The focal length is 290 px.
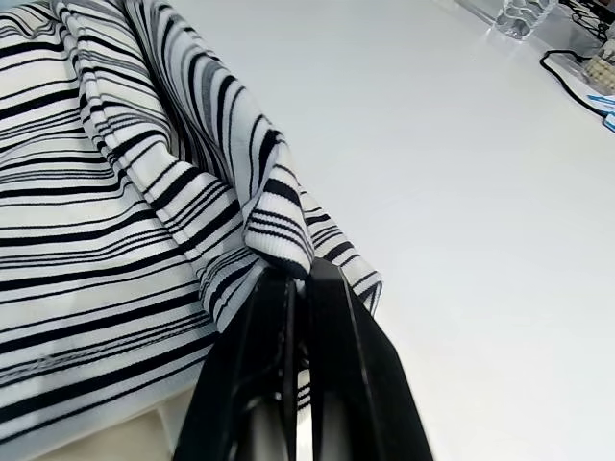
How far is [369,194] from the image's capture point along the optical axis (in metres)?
0.200

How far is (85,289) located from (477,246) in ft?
0.712

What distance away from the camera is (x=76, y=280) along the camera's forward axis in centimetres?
11.1

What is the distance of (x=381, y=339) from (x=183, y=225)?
9.7cm

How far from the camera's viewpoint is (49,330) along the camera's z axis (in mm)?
100

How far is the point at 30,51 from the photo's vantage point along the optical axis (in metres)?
0.167

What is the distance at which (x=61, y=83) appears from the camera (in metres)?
0.167

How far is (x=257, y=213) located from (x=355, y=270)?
61 millimetres

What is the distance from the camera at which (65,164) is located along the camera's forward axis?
142 millimetres

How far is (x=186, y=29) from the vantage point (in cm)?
13.2

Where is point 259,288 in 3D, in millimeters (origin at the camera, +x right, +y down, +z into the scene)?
(-11, 10, 71)

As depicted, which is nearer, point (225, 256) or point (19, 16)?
point (225, 256)

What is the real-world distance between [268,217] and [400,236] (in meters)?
0.124

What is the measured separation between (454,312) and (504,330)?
0.099ft

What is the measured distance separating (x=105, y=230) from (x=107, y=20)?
131 millimetres

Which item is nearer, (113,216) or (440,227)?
(113,216)

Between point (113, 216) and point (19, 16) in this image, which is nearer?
point (113, 216)

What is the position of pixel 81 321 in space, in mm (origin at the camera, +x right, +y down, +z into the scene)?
(-79, 26, 103)

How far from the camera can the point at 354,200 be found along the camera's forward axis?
0.193 meters

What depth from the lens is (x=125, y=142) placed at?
0.451 feet

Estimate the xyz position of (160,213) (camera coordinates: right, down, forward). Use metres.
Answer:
(-0.063, -0.015, 0.129)
